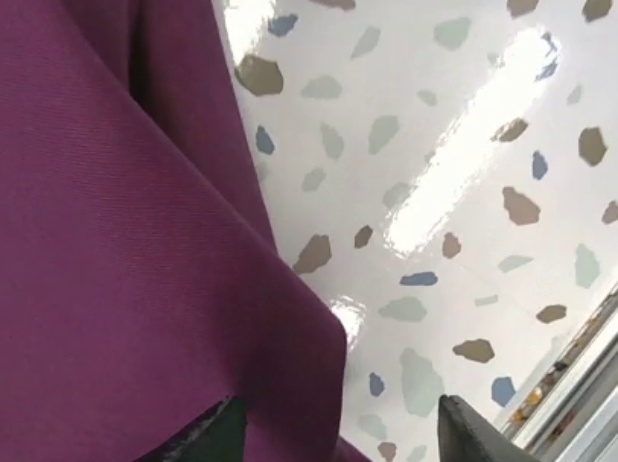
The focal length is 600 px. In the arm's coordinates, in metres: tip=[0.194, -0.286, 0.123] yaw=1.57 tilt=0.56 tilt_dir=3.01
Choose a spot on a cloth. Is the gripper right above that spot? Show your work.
Cloth: at (60, 239)
Where the gripper would land: (332, 289)
Error right in the image: about -0.075 m
Error up in the image: about 0.037 m
Image right, in the arm's axes = (cos(yaw), sin(yaw)) = (cos(1.57), sin(1.57)) = (0.001, 1.000)
Image up, in the arm's axes = (-sin(yaw), cos(yaw)) = (-1.000, 0.001)
Move = error right * image right + error up * image up = -0.075 * (0.001, 1.000) + 0.037 * (-1.000, 0.001) = (-0.037, -0.075) m
Goal = tip + move = (0.194, -0.286) + (-0.037, -0.075) = (0.157, -0.361) m
Distance to move = sqrt((-0.037)^2 + (-0.075)^2) = 0.084 m
Lined up (within 0.02 m)? 0.084 >= 0.02, so no
